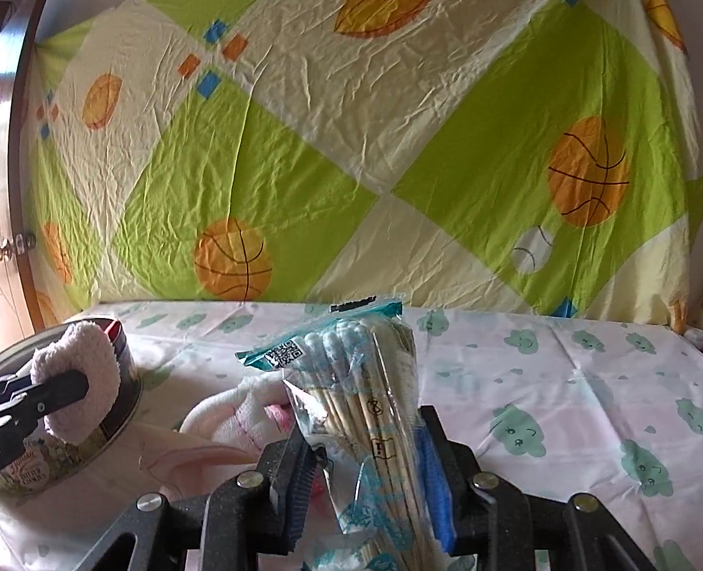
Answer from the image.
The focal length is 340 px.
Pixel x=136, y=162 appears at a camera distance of 50.0cm.
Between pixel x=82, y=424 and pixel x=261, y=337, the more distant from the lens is pixel x=261, y=337.
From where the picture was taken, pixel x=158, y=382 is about 32.9cm away.
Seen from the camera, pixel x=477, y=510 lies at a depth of 6.4cm.
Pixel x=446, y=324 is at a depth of 43.5cm.
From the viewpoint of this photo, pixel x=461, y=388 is 29.1cm away.
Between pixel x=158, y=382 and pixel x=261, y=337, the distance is 15.1cm.
